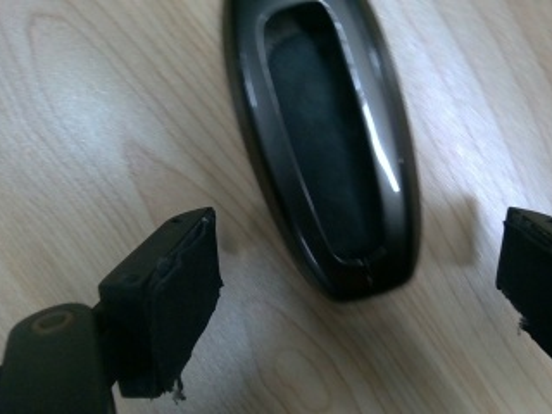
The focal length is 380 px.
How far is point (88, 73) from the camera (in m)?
0.106
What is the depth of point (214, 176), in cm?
11.0
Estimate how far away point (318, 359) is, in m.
0.118
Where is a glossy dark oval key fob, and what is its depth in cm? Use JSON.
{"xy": [309, 64], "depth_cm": 9.6}
